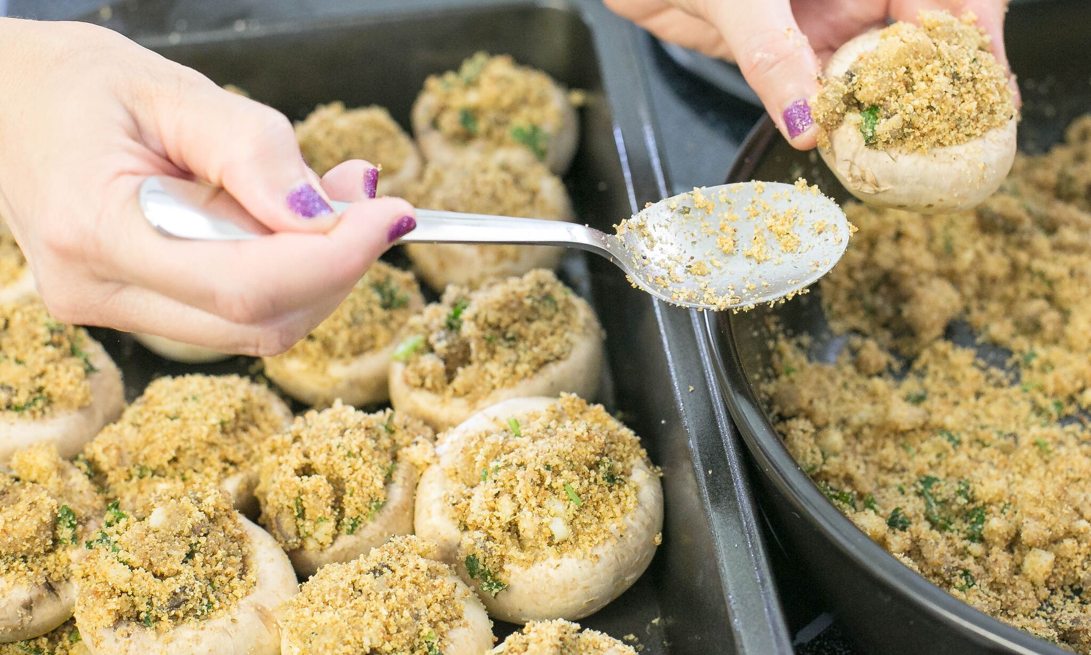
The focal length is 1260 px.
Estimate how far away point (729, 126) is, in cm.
42.5
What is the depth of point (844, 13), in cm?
35.3
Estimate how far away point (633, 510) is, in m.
0.305
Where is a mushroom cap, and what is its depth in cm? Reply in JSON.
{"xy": [548, 574], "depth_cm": 29.6}
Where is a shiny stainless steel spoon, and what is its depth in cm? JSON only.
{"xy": [642, 248], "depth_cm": 31.3}
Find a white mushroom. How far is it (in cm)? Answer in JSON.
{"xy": [541, 504], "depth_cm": 29.8}
